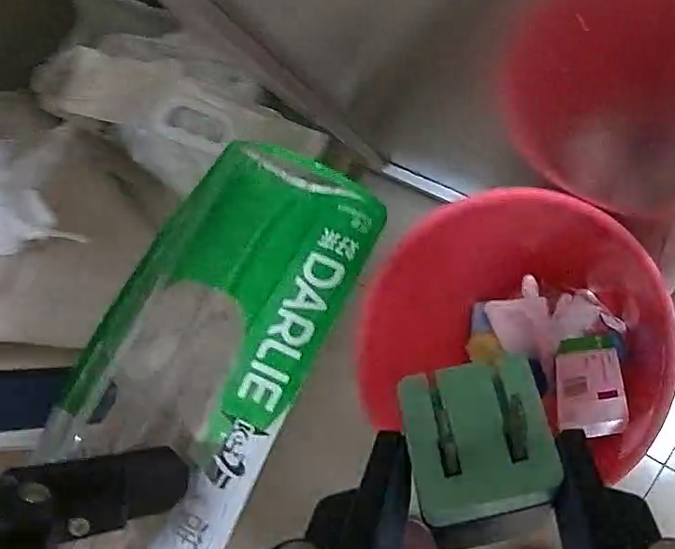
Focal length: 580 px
Query: Check the photo: how much farther is the surface at x=106, y=115 than the surface at x=445, y=424?
Result: approximately 318 millimetres
Query: What distance is there between the surface at x=82, y=223 and the surface at x=566, y=465?
Result: approximately 433 millimetres
Query: Check: the surface at x=82, y=223 nearer than 970 millimetres to camera?
Result: yep
Query: camera to the surface at x=159, y=37 distance pls
Result: approximately 414 millimetres
Query: Is the surface at x=566, y=465 farther from the camera than the surface at x=236, y=89, or is it the other way around?
Result: the surface at x=236, y=89
